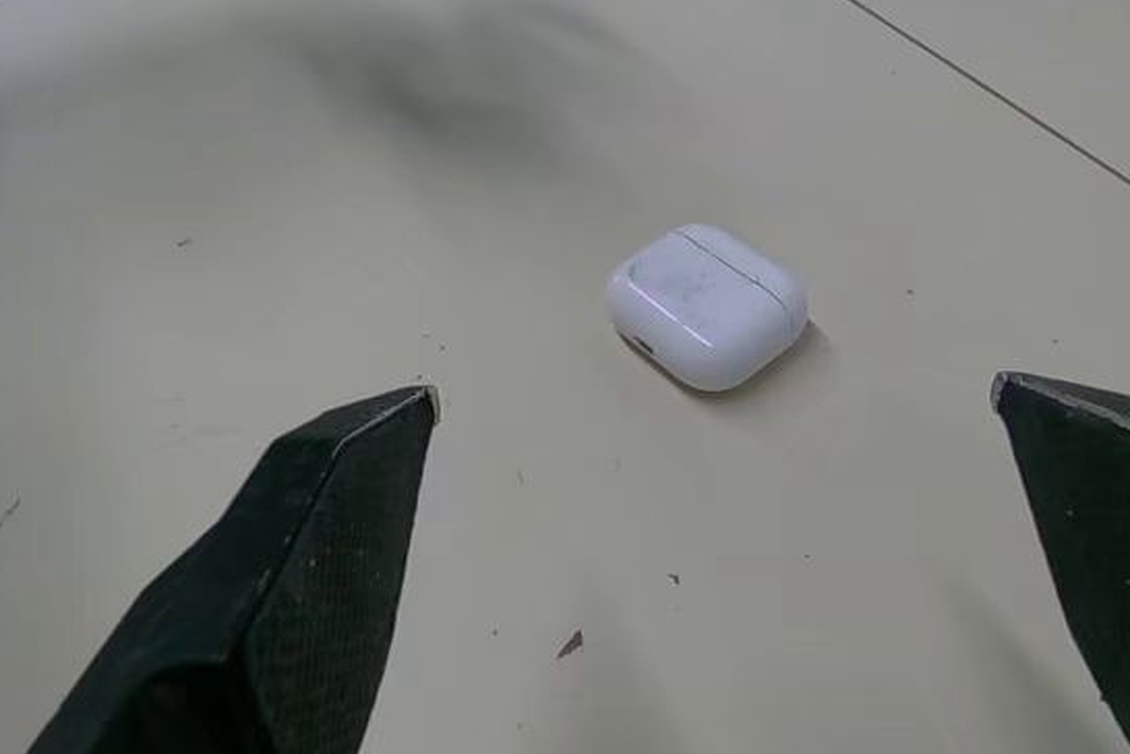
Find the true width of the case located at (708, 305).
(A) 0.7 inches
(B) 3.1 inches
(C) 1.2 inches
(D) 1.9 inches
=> D
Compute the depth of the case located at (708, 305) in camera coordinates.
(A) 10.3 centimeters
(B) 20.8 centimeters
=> B
